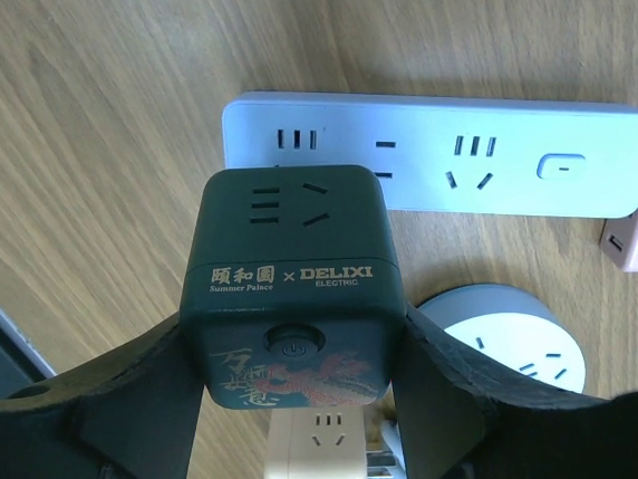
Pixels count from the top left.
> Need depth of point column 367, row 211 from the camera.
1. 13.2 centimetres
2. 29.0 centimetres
1.
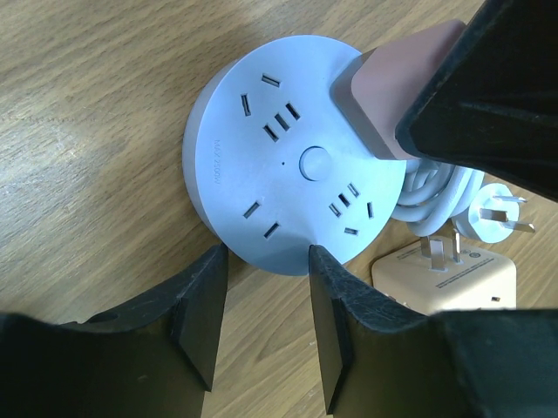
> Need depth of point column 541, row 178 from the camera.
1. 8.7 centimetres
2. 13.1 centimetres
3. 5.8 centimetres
1.
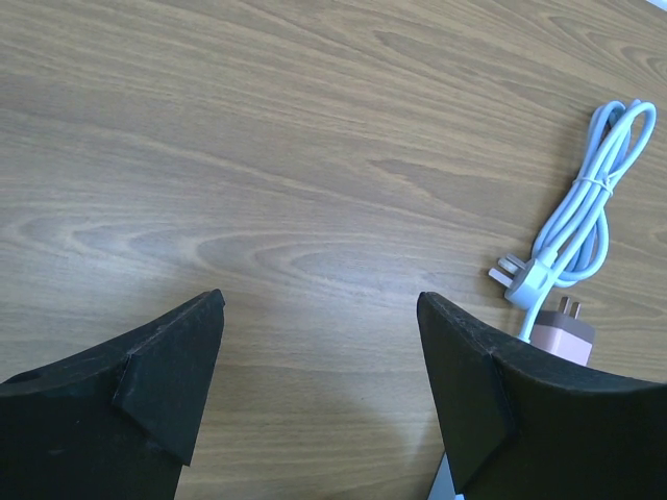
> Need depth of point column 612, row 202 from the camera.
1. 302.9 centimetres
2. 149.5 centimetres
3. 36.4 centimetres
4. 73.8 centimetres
3.
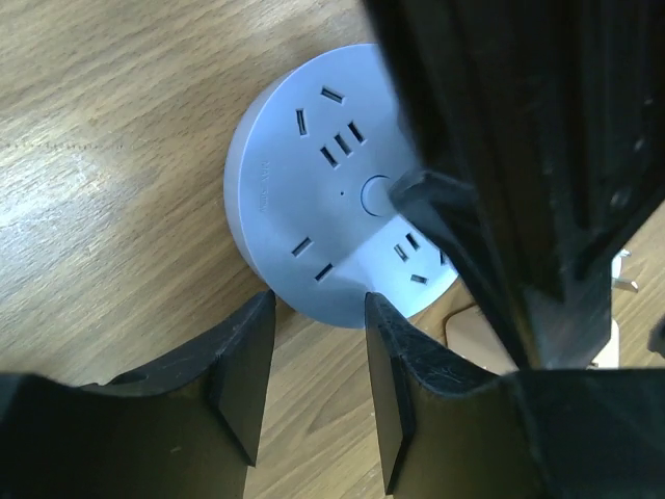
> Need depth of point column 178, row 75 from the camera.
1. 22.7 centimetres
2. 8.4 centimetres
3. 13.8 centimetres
3.
